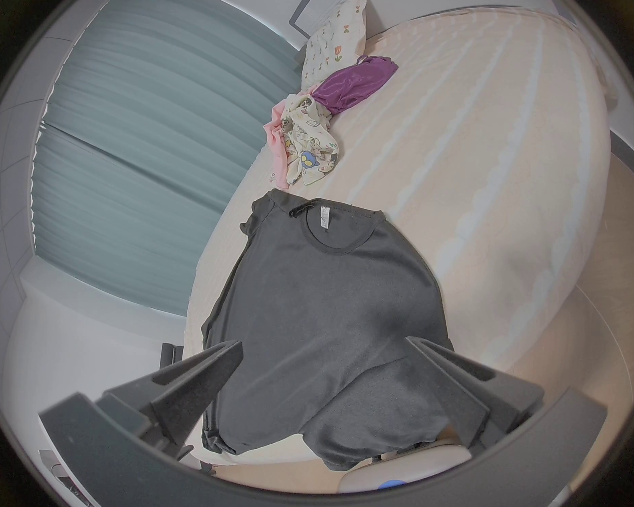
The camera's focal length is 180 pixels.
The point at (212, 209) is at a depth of 155cm.
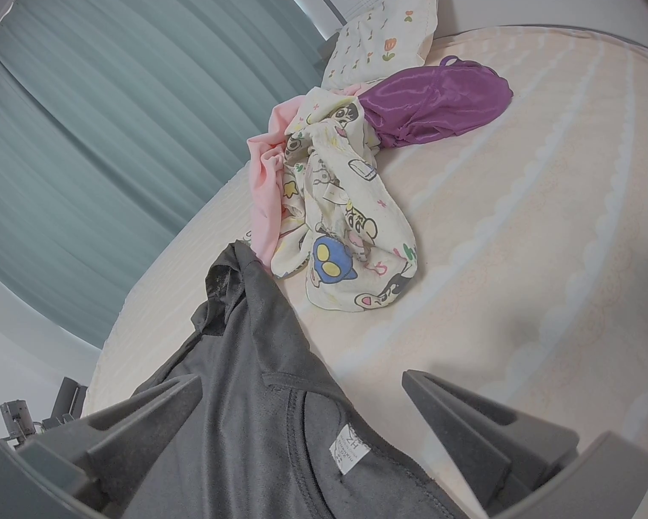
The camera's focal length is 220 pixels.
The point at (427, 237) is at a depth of 18cm.
